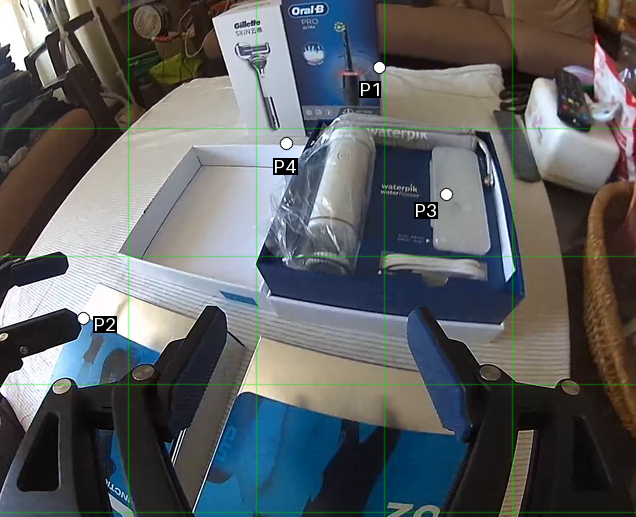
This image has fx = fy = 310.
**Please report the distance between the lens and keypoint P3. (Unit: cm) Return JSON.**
{"estimate_cm": 25.2}

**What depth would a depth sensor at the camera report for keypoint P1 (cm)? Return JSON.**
{"estimate_cm": 31.6}

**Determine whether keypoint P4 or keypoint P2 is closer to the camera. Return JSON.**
{"estimate": "keypoint P2"}

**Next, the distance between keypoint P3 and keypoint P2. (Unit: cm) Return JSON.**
{"estimate_cm": 35.5}

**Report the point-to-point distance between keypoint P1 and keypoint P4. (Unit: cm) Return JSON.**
{"estimate_cm": 17.9}

